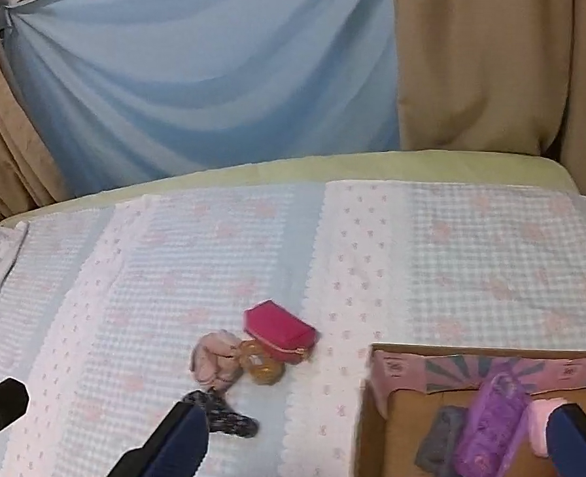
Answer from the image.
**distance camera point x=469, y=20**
Approximately 62.8 cm.

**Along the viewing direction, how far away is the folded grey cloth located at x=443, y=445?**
The camera is 37.4 cm from the folded grey cloth located at x=443, y=445.

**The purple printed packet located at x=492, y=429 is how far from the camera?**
Maybe 37.0 cm.

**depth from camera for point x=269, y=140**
Looks like 111.1 cm.

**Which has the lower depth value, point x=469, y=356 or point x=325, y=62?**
Point x=469, y=356 is nearer.

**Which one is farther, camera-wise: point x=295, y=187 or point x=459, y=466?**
Probably point x=295, y=187.

